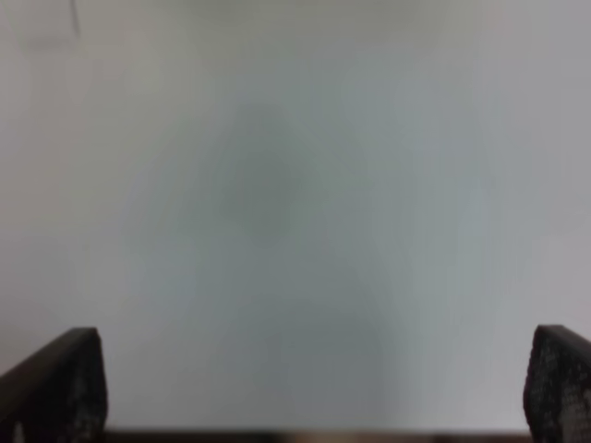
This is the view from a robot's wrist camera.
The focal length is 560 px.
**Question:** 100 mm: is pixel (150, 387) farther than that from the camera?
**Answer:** yep

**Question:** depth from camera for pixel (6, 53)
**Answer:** approximately 318 mm

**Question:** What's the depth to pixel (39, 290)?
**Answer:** approximately 314 mm

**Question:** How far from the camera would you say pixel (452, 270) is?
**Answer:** approximately 310 mm

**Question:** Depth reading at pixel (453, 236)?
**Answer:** approximately 310 mm

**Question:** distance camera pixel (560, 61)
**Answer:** approximately 312 mm

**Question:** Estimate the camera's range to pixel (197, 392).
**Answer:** approximately 309 mm

